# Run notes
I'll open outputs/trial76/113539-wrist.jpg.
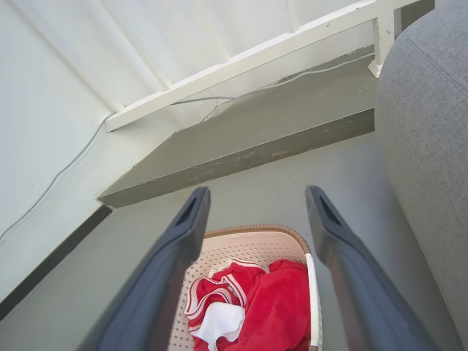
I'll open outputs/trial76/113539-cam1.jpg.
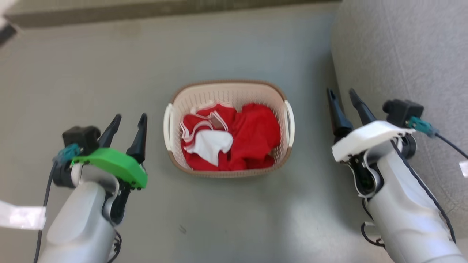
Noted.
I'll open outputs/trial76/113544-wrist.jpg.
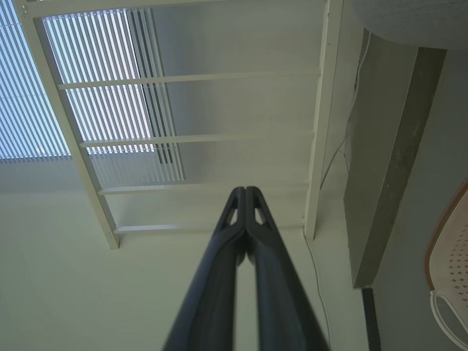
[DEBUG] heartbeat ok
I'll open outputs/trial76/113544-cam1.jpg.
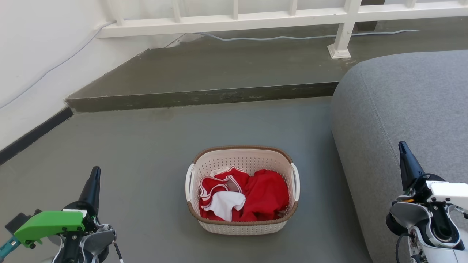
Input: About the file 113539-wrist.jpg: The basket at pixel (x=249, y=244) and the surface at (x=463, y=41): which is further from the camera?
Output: basket at pixel (x=249, y=244)
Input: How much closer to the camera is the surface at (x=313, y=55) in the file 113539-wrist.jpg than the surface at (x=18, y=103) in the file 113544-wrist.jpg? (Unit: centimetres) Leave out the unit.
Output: 26.1
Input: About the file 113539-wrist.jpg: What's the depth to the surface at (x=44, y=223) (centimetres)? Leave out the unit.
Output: 79.9
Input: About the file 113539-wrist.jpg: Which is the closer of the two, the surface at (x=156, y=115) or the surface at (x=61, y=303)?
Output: surface at (x=61, y=303)
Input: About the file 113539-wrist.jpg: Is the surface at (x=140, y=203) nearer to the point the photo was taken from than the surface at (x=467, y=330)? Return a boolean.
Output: false
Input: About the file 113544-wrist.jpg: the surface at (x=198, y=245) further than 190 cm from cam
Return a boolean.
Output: false
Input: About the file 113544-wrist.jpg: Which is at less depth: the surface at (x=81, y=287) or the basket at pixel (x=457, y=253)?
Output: basket at pixel (x=457, y=253)
